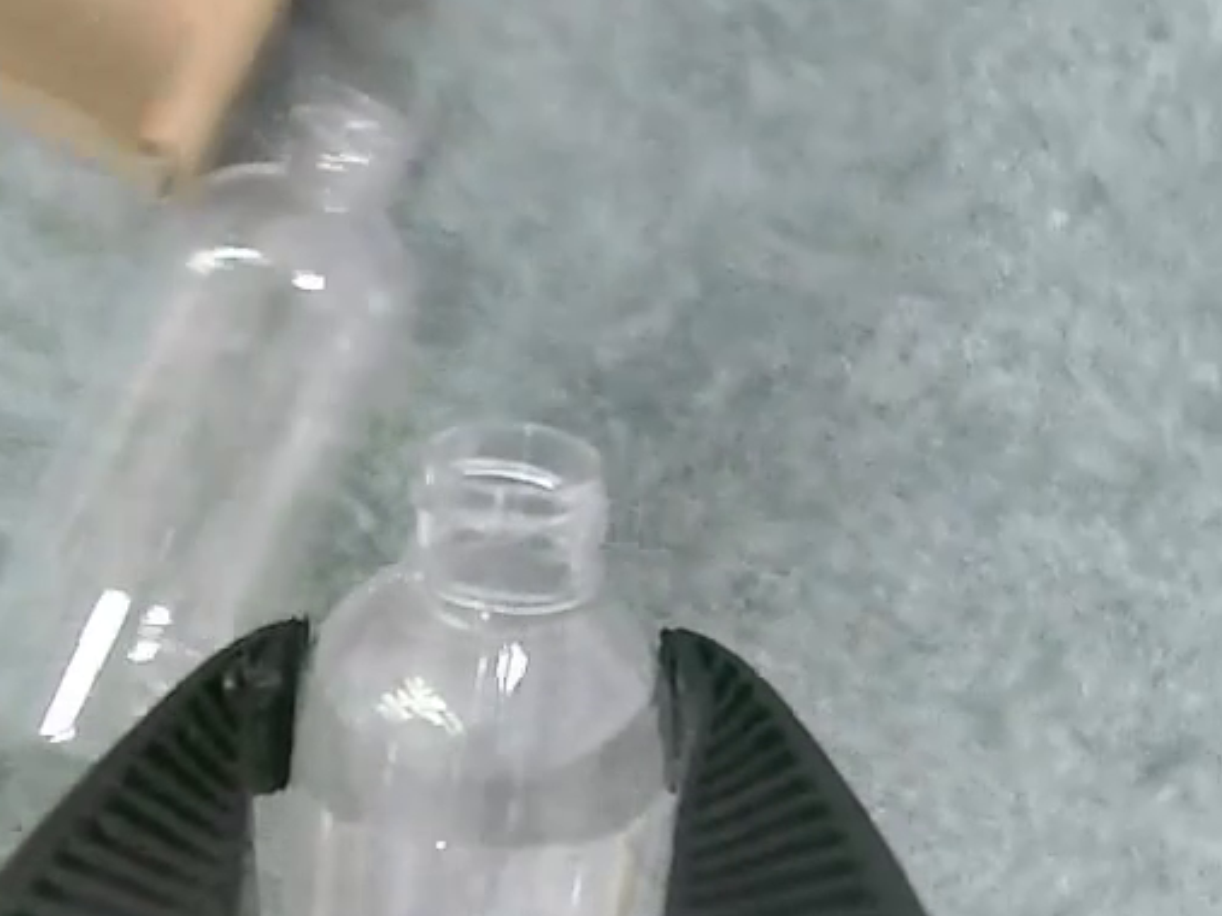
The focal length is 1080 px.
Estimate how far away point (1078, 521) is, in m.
0.251
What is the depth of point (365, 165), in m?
0.200
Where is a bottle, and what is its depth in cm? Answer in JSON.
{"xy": [186, 485], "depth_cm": 20.1}
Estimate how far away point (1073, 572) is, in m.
0.253
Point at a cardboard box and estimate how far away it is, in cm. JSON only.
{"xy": [116, 25], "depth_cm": 18.6}
